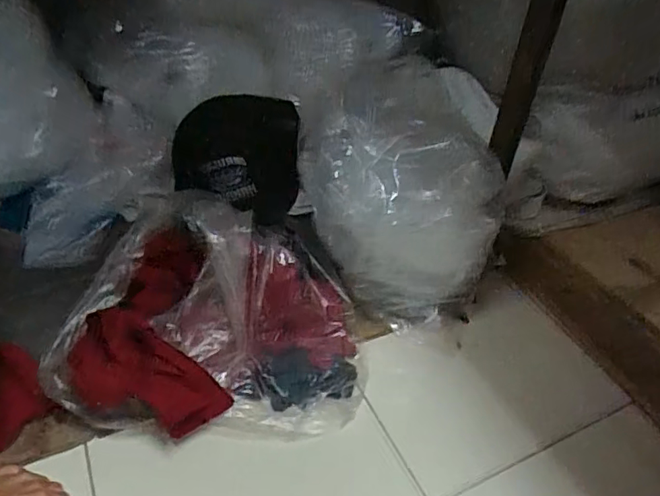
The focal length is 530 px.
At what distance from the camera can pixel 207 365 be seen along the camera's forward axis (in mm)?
595

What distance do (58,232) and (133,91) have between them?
0.872 feet

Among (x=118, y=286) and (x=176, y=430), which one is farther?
(x=118, y=286)

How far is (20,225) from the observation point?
0.784 meters

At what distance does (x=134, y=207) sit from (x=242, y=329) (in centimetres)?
29.5

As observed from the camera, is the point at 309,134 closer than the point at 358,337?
No

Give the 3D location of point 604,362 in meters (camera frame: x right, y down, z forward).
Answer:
(0.387, 0.162, 0.753)

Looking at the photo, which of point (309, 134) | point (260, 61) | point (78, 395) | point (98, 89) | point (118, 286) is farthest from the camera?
point (260, 61)

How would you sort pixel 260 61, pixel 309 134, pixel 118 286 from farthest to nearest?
pixel 260 61 → pixel 309 134 → pixel 118 286

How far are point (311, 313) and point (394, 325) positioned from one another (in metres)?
0.125

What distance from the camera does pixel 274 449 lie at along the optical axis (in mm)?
584

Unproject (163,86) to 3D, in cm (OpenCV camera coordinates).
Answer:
(-26.9, -26.1, 86.2)

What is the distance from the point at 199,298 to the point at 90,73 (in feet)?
1.729

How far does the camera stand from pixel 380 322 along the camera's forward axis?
2.391 feet

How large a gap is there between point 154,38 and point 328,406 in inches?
23.32

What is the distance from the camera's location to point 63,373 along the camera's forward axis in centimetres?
59.1

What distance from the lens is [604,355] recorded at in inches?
29.77

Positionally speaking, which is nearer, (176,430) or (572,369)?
(176,430)

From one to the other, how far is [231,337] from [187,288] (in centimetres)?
7.5

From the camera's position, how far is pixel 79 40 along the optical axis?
2.822 feet

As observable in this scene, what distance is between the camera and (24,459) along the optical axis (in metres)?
0.557

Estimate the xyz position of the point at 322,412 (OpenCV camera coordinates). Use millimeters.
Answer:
(-8, 185, 602)

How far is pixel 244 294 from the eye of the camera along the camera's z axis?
61.7 cm
